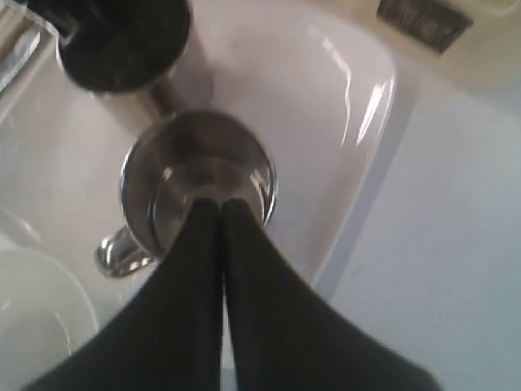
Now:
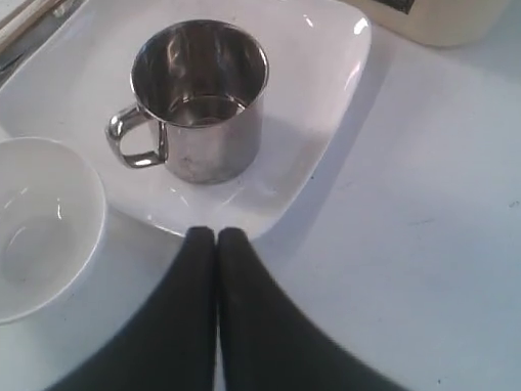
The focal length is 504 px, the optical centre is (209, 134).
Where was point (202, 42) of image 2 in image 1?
[195, 128]
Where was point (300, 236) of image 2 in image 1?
hidden
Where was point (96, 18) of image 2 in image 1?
hidden
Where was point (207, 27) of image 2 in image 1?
[201, 118]
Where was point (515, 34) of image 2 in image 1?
out of view
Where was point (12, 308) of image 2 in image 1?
out of view
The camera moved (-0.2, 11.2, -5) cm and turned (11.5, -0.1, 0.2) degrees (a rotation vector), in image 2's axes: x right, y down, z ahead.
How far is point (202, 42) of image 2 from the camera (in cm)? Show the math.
In image 1: (195, 128)
Lens distortion: small
With the camera's turn undone = (195, 128) rotated by (-11.5, 0.1, -0.2) degrees = (196, 230)
Shift in y = 230 − 42 = 188 px
Pixels from centre = 230 − 134 = 96 px
Depth = (focal length × move down − pixels from centre × move ahead) ÷ shift = (504 × 11.2 − 96 × (-5)) ÷ 188 = (5644.8 − (-480)) ÷ 188 = 6124.8 ÷ 188 = 32.6 cm
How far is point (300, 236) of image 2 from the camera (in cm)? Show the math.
In image 1: hidden, so can't triangulate
Depth ≈ 31.8 cm
